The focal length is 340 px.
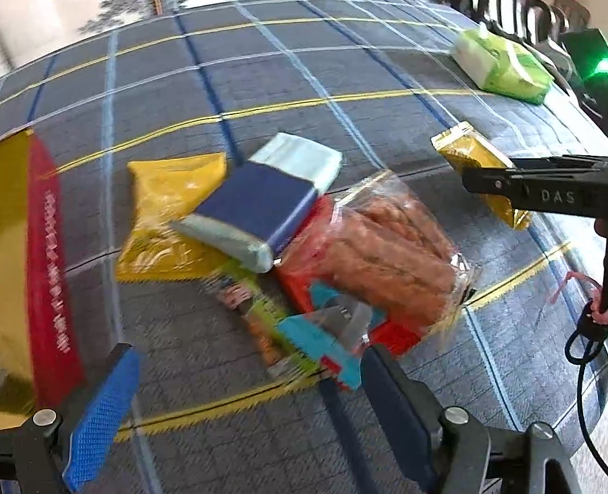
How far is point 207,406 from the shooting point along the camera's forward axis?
0.152 m

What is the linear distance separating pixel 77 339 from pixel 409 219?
21.5 cm

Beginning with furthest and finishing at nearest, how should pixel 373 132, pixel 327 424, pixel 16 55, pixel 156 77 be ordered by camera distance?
pixel 16 55 > pixel 156 77 > pixel 373 132 > pixel 327 424

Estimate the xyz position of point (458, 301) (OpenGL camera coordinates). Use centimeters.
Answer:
(8.3, -2.8, -16.3)

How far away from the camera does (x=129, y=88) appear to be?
29.2 cm

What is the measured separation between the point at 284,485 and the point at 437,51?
532 mm

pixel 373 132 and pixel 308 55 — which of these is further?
pixel 308 55

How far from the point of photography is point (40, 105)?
27.9cm

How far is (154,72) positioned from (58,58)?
0.225m

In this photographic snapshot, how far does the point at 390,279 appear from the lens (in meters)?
0.167

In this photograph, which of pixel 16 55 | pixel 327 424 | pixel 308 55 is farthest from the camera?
pixel 16 55

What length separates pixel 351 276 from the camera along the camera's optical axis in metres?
0.169

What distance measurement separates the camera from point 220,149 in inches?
9.73

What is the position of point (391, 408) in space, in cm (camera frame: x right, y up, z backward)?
(2.6, -4.4, -8.4)

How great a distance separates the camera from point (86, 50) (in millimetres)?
353

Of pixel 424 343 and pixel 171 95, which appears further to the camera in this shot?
pixel 171 95

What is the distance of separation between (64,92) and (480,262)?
0.453 m

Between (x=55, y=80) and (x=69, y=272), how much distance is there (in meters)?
0.319

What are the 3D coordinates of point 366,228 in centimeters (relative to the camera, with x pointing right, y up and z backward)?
(3.4, 1.0, -17.6)

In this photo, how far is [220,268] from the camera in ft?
0.600

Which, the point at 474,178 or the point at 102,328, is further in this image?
the point at 474,178

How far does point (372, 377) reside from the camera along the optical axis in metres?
0.099

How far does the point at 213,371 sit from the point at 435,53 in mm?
487
